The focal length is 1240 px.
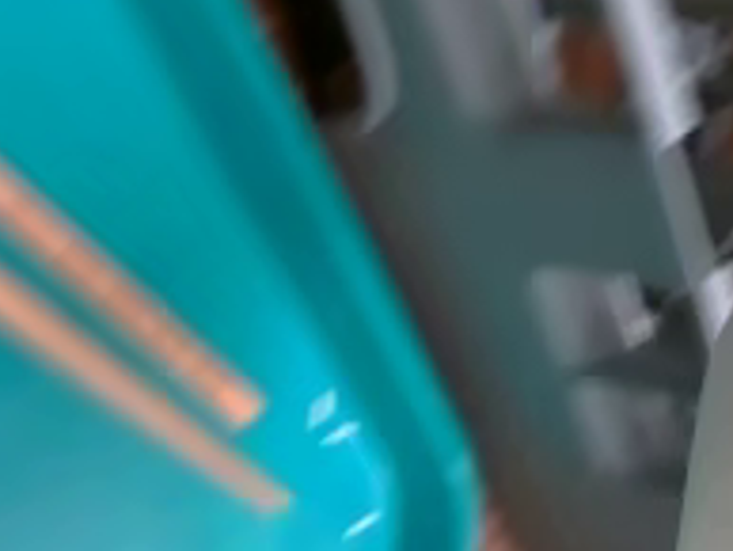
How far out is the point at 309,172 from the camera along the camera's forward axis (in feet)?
0.876

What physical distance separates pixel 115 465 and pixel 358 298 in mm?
61

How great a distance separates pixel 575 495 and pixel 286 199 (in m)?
0.107

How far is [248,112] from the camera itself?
0.859 feet

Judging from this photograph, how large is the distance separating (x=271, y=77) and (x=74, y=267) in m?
0.053

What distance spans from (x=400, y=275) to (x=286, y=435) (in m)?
0.045

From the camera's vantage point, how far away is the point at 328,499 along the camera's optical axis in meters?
0.304

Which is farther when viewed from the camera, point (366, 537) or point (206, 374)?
point (366, 537)

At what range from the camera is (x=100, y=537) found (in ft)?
0.887

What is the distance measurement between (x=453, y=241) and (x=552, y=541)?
0.104 metres

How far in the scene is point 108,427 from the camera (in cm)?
26.6

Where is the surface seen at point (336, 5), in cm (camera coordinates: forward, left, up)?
(28.4, 0.5, 5.9)

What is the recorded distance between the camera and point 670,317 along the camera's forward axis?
24.7 centimetres

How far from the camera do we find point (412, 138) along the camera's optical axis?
0.266m

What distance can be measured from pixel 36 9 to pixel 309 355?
0.307 ft

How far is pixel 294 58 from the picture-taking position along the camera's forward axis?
276 millimetres

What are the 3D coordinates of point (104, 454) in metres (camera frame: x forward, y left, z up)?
(0.267, 0.051, -0.037)

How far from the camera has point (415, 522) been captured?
1.033 ft

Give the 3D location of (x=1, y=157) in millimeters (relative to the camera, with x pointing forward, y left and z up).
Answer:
(246, 64, 21)
